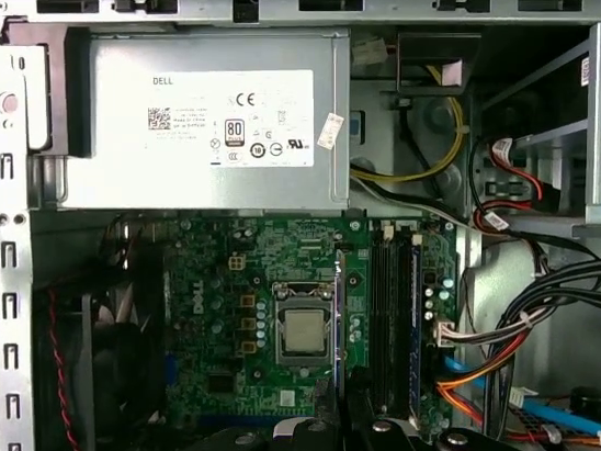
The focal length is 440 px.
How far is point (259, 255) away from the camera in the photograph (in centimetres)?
34.0

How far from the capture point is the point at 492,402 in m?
0.290

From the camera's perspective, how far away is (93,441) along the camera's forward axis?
0.204 meters

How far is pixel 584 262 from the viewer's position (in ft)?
0.858

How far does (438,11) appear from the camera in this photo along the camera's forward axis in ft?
0.588

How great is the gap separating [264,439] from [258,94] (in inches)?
5.64

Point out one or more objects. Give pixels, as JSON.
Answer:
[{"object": "ram", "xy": [337, 309]}]

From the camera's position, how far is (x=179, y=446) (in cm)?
31.0

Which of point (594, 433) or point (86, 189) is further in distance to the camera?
point (594, 433)

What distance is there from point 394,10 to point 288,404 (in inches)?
11.35

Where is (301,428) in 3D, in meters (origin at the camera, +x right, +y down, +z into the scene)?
(0.000, 0.049, 0.104)

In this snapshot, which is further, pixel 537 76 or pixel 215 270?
pixel 215 270

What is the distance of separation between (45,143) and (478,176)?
288 millimetres

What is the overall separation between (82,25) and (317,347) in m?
0.256

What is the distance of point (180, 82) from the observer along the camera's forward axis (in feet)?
0.639

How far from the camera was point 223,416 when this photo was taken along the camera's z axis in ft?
1.139

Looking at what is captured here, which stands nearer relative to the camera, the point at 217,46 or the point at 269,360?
the point at 217,46

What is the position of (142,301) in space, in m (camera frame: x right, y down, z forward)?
(-0.099, 0.047, 0.274)
